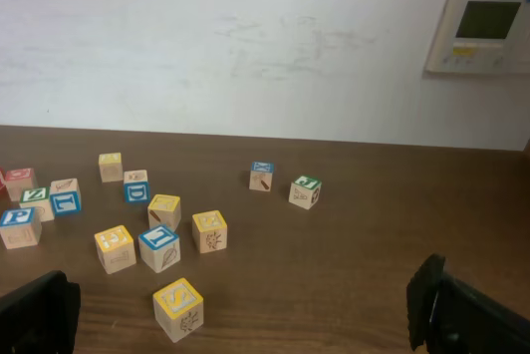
The yellow-faced cube located at 177,300 lies at roughly 10in from the camera.
